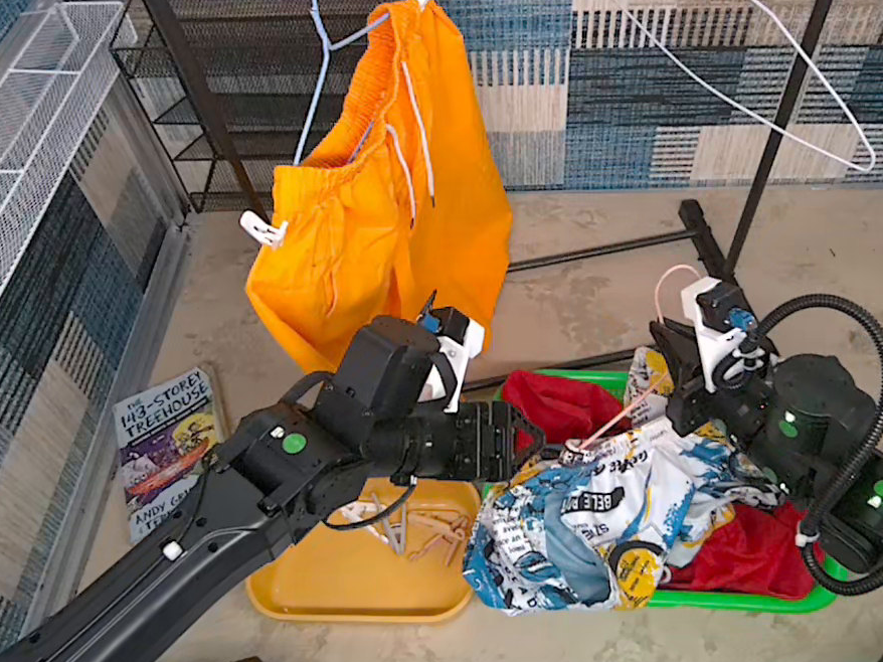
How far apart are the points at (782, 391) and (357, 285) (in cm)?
42.1
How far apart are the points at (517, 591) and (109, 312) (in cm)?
72.2
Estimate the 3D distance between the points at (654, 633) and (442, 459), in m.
0.364
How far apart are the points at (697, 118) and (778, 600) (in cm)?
70.2
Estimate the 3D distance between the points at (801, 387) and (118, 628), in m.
0.464
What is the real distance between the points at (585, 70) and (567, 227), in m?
0.239
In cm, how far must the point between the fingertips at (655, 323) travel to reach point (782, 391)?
20.1
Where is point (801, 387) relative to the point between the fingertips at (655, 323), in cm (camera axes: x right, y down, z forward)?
7.1, 3.3, -18.8
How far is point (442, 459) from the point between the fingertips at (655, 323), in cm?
24.9
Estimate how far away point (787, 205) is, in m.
1.214
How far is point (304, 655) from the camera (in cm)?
81.0
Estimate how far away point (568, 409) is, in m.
0.881
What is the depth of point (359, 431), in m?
0.549
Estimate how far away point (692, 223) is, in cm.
116.9
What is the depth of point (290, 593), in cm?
83.5
